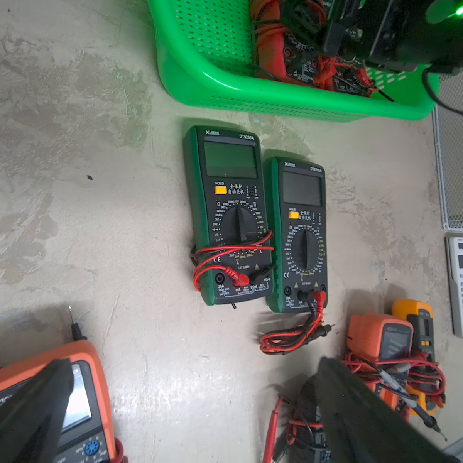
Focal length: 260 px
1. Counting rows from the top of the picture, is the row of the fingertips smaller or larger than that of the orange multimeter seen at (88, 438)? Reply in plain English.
The row number is smaller for the fingertips.
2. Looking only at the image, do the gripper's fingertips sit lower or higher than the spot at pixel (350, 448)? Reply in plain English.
In the image, the gripper's fingertips appear higher than the spot at pixel (350, 448).
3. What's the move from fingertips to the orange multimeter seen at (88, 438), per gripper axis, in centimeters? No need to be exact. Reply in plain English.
Estimate: 8 cm to the left, 12 cm down and 4 cm forward.
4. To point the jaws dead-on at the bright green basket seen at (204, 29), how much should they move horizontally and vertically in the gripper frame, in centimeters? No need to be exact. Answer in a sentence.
Move 1 cm to the right and 14 cm up.
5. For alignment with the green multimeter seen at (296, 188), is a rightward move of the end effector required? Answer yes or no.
Yes.
